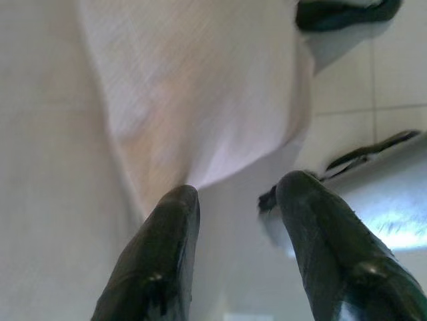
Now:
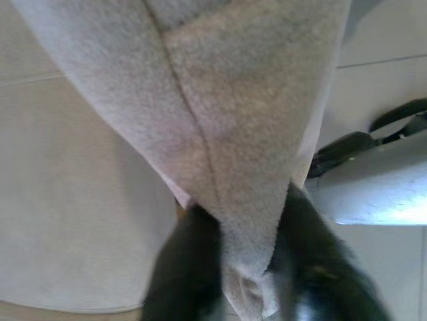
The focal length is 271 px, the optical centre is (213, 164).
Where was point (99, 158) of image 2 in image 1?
[60, 185]
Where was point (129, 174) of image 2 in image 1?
[89, 202]
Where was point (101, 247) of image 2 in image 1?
[51, 279]
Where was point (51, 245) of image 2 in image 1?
out of view
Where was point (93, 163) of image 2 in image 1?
[53, 190]
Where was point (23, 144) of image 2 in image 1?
out of view
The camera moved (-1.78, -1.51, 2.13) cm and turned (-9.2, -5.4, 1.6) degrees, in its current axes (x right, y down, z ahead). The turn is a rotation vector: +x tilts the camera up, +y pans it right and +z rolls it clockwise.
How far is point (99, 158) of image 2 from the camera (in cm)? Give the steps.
Same point in image 1: (60, 185)
Lens distortion: small
With the camera's turn undone = (60, 185) rotated by (9.2, 5.4, -1.6) degrees = (92, 145)
Disparity in y = 145 − 158 = -13 px
Pixels from centre = 145 − 164 = -19 px
Depth = (focal length × move down − pixels from centre × move ahead) / disparity = (271 × (-1.51) − (-19) × 2.13) / (-13) = (-409.21 − (-40.47)) / (-13) = -368.74 / (-13) = 28.4 cm
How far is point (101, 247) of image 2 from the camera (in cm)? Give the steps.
Same point in image 1: (51, 279)
Lens distortion: small
With the camera's turn undone = (51, 279) rotated by (9.2, 5.4, -1.6) degrees = (93, 230)
Disparity in y = 230 − 247 = -17 px
Pixels from centre = 230 − 164 = 66 px
Depth = (focal length × move down − pixels from centre × move ahead) / disparity = (271 × (-1.51) − 66 × 2.13) / (-17) = (-409.21 − 140.58) / (-17) = -549.79 / (-17) = 32.3 cm
